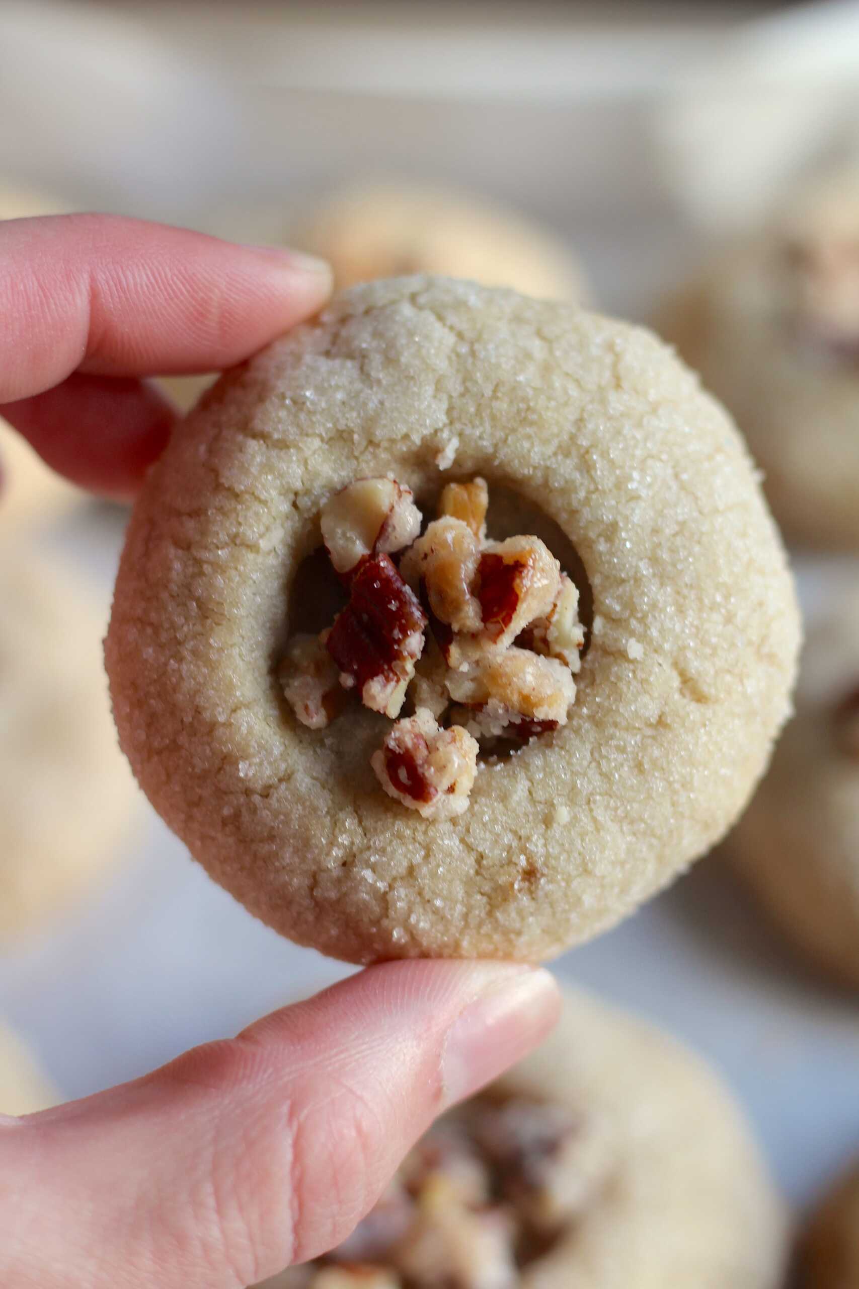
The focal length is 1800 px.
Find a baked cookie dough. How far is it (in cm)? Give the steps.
Pixel: (564, 489)
Endpoints: (183, 839), (719, 411)
Size in the image = sqrt((719 - 183)^2 + (839 - 411)^2) = 686 px
True size: about 5.7 cm
Distance from the camera = focal length * true size / size in the image = 1800 * 5.7 / 686 = 15.0 cm
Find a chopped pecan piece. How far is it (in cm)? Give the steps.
Pixel: (379, 636)
Endpoints: (378, 710), (379, 556)
Size in the image = sqrt((379 - 378)^2 + (710 - 556)^2) = 154 px
True size: about 1.2 cm
Distance from the camera = focal length * true size / size in the image = 1800 * 1.2 / 154 = 14.0 cm
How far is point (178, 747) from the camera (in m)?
0.150
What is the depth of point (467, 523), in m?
0.148
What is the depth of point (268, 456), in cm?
15.1
